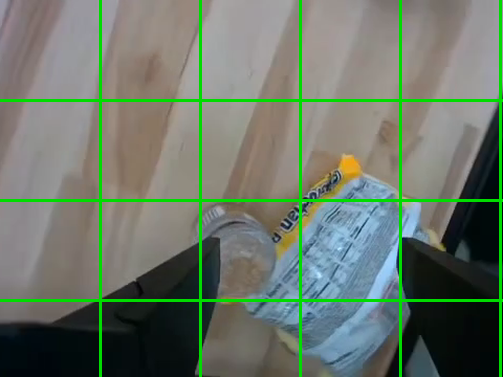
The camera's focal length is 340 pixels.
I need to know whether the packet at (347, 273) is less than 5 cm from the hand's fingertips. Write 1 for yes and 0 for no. 0
